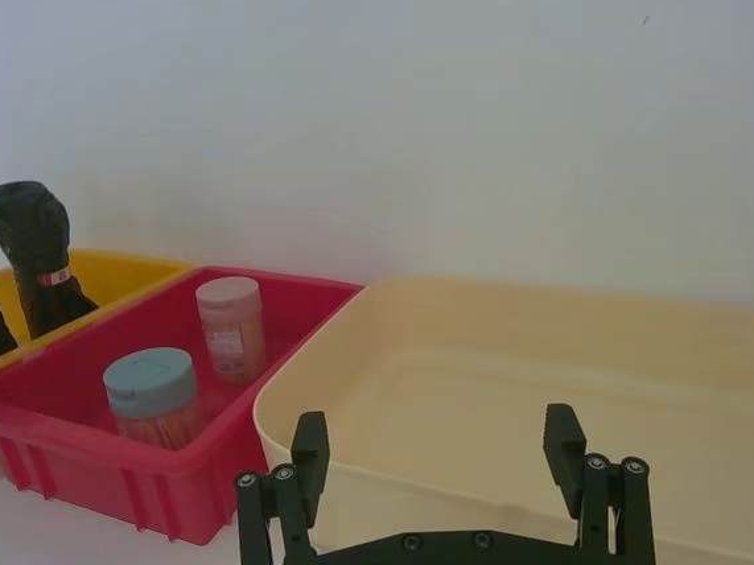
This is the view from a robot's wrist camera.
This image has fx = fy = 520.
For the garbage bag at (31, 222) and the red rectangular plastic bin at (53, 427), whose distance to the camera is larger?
Out of the garbage bag at (31, 222) and the red rectangular plastic bin at (53, 427), the one further from the camera is the garbage bag.
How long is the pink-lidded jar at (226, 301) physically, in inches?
At its longest, the pink-lidded jar at (226, 301) measures roughly 3.5 inches.
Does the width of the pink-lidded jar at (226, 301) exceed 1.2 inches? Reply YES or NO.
YES
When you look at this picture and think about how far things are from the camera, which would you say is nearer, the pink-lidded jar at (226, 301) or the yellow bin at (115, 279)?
Looking at the pink-lidded jar at (226, 301) and the yellow bin at (115, 279), what sits nearer the lens is the pink-lidded jar.
